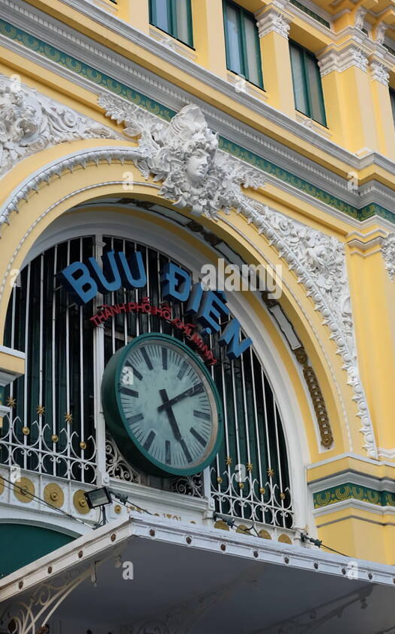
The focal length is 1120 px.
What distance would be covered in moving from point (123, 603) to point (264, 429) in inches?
226

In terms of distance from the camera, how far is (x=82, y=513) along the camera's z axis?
15.3 m

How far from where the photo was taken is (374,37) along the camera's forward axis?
23.7m

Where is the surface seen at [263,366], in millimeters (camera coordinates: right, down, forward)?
(1151, 870, 19550)

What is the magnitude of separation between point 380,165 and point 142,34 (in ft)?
19.0

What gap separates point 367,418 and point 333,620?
465cm

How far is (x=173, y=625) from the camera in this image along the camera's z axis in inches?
575

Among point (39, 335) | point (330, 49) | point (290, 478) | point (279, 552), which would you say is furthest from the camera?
point (330, 49)

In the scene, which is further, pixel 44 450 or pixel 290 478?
pixel 290 478

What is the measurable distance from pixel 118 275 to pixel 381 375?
5.54 m

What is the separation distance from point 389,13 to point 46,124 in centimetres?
1004

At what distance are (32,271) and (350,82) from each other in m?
9.25

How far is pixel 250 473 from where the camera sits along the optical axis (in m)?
18.3

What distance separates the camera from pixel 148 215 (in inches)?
723

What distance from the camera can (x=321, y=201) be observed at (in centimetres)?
2092

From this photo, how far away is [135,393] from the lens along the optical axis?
16.5 m

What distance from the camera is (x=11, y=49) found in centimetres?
1650

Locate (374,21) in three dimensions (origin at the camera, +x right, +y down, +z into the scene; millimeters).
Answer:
(3748, -6269, 23636)

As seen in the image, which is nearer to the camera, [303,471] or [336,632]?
[336,632]

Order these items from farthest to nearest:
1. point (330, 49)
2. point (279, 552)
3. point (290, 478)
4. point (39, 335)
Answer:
point (330, 49)
point (290, 478)
point (39, 335)
point (279, 552)

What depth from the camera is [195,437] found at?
17.1 meters

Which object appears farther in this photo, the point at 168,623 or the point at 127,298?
the point at 127,298

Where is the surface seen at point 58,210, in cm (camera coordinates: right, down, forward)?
(-200, -153, 1618)
